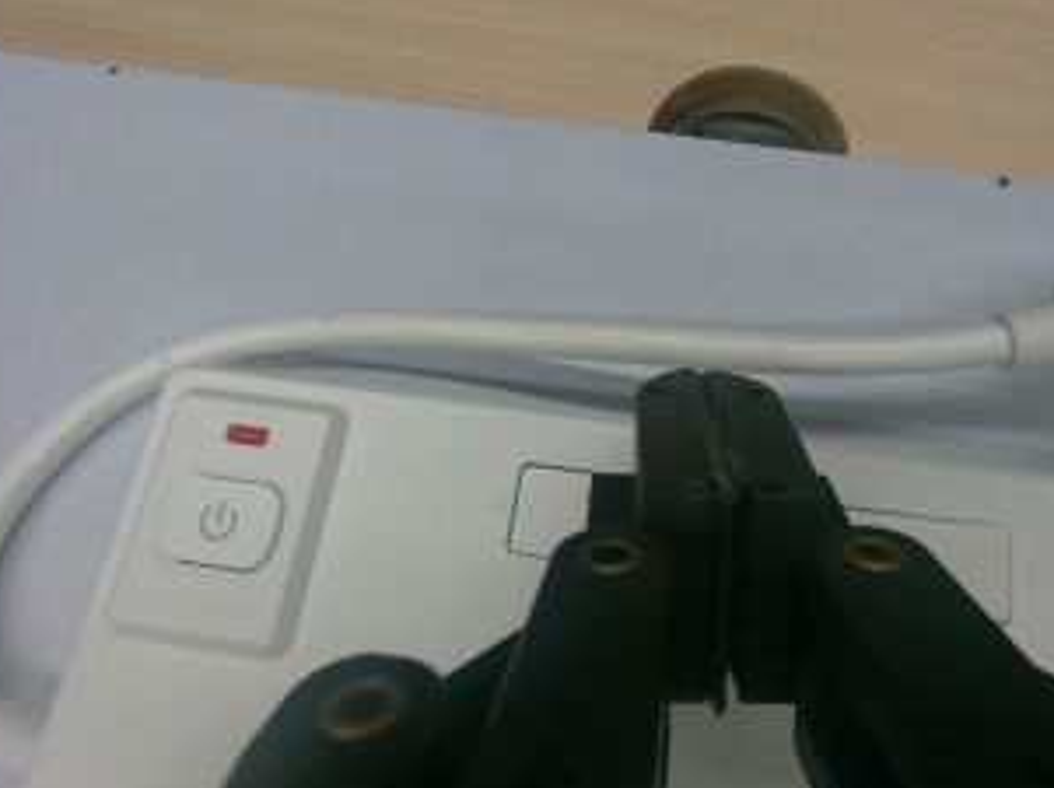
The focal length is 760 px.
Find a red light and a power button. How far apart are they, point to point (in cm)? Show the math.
Red light: pixel (243, 436), depth ≈ 11.8 cm
Power button: pixel (218, 523), depth ≈ 11.4 cm
Difference across the image ≈ 1.3 cm
Depth difference = 11.8 − 11.4 = 0.4 cm
Straight-line distance = √(difference across the image² + depth difference²) = √(1.3² + 0.4²) = 1.4 cm
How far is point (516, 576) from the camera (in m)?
0.112
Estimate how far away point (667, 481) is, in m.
0.080
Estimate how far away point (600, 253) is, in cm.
15.6
